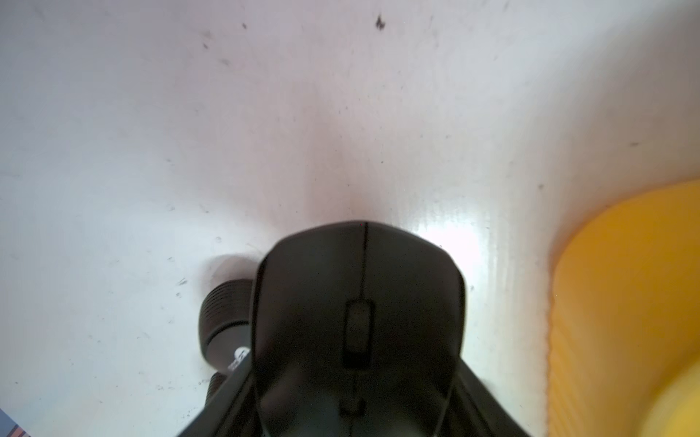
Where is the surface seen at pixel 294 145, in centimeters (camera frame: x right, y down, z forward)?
(-2.6, -3.0, 11.2)

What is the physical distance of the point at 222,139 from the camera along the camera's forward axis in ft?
0.376

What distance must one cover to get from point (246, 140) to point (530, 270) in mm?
153

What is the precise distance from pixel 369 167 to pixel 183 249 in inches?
4.62

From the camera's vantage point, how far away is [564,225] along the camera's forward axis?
11.4 centimetres

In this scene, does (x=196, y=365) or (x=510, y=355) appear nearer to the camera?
(x=510, y=355)

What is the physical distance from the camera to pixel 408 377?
6.2cm

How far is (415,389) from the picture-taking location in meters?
0.063

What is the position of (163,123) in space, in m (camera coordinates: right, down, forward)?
(-0.087, -0.040, 0.114)

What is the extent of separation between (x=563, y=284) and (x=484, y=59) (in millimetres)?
98

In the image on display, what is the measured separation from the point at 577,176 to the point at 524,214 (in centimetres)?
2.4

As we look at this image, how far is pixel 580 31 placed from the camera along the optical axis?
86mm

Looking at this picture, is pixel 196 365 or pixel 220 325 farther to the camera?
pixel 196 365

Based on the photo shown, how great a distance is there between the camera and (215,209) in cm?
13.0

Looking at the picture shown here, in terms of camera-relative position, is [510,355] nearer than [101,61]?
No

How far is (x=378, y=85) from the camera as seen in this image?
9.9 centimetres

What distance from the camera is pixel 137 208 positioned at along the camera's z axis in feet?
0.440
